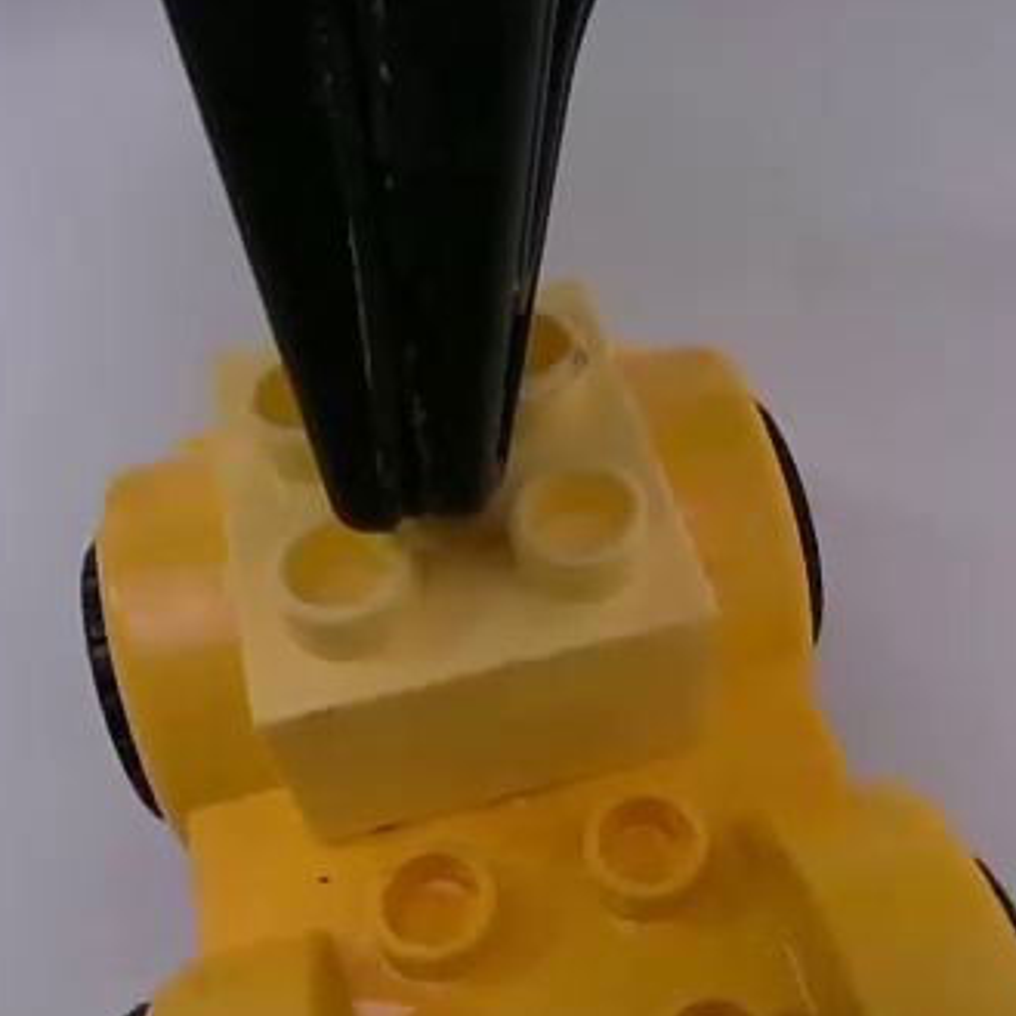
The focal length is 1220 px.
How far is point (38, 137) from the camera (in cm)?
18.3
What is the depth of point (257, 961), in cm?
8.2
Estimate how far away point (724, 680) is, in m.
0.102
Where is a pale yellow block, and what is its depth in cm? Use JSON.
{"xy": [489, 708], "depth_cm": 8.9}
